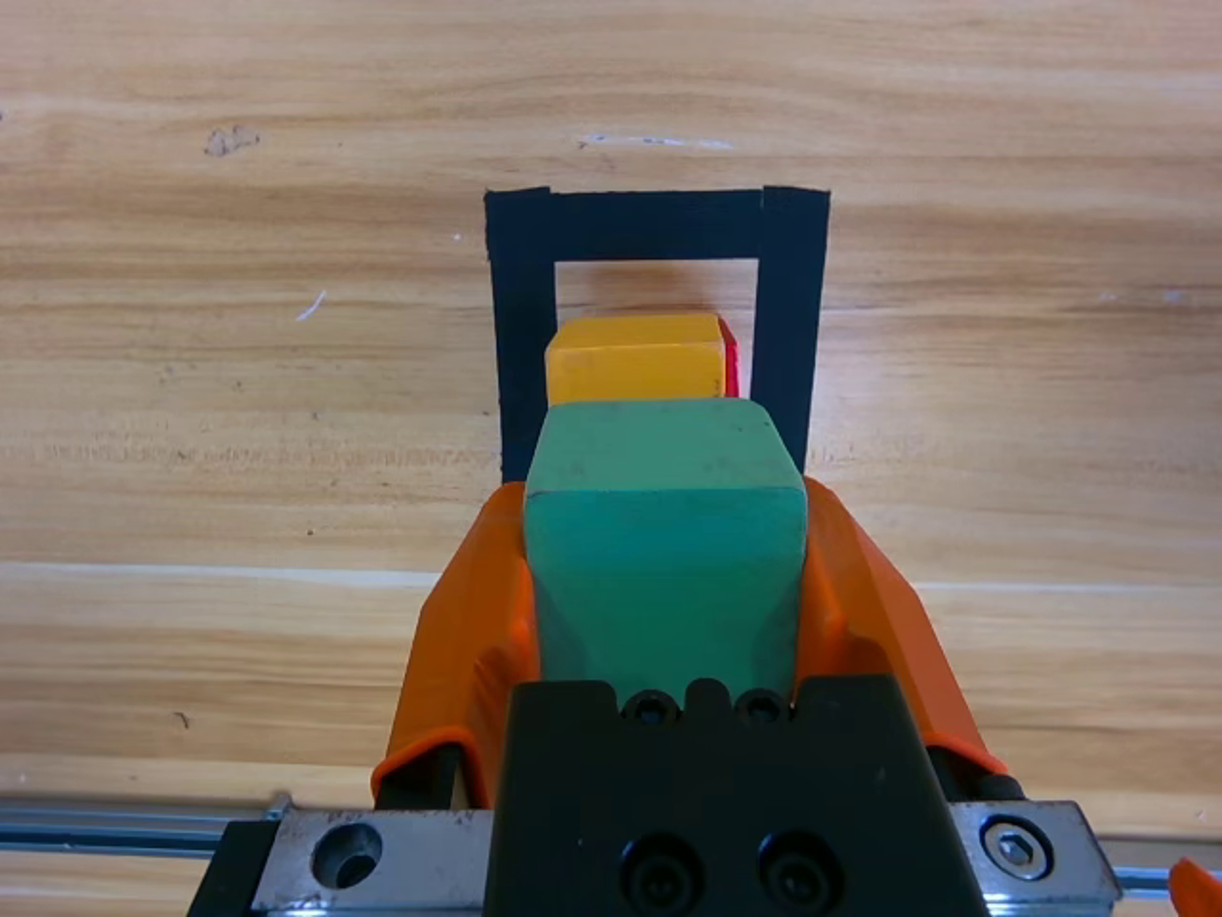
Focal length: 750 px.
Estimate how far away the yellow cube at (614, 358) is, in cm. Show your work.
True size ~ 3.9 cm
Endpoints: (546, 362), (725, 354)
Size in the image = sqrt((725 - 546)**2 + (362 - 354)**2) = 179 px
Depth = focal length * true size / size in the image = 750 * 3.9 / 179 = 16.3 cm
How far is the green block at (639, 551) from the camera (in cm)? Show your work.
True size ~ 4.3 cm
Endpoints: (527, 551), (804, 551)
Size in the image = 804 - 527 = 277 px
Depth = focal length * true size / size in the image = 750 * 4.3 / 277 = 11.6 cm
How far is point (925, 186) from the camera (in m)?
0.219
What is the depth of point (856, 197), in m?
0.221
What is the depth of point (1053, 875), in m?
0.072
